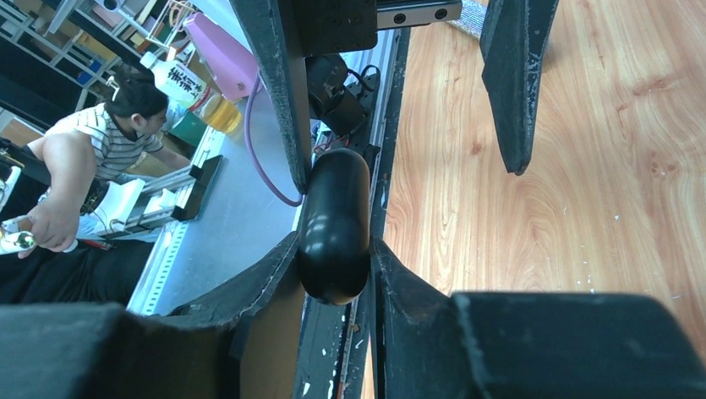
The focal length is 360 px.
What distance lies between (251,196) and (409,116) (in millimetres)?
333

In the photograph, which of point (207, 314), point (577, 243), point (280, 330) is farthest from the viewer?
point (577, 243)

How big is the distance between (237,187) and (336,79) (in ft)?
1.142

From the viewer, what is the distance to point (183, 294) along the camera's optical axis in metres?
0.655

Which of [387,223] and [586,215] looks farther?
[387,223]

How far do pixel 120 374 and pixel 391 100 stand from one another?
22.35 inches

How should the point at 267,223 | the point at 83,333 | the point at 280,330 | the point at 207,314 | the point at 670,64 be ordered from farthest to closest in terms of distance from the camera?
1. the point at 267,223
2. the point at 670,64
3. the point at 280,330
4. the point at 207,314
5. the point at 83,333

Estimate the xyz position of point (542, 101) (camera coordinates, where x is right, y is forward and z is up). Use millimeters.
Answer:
(212, 406, 110)

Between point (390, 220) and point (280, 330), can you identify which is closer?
point (280, 330)

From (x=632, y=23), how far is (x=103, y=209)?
1161 mm

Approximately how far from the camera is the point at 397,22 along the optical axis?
0.176 metres

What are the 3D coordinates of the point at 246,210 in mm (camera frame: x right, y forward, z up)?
(-196, 667, -19)

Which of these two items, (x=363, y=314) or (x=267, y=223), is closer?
(x=363, y=314)

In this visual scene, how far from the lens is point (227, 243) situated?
0.651 metres

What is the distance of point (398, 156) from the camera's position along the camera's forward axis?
49.9 centimetres

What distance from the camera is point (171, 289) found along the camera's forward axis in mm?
691

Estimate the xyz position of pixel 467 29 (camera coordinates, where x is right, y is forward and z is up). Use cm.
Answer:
(16.0, 50.7, 23.9)

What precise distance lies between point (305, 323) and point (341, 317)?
0.177 feet

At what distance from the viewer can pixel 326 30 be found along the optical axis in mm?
169

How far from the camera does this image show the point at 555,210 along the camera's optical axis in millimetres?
341

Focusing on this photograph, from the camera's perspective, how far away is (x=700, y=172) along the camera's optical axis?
288 mm

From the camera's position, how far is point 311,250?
11.4 cm

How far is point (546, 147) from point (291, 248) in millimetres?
345
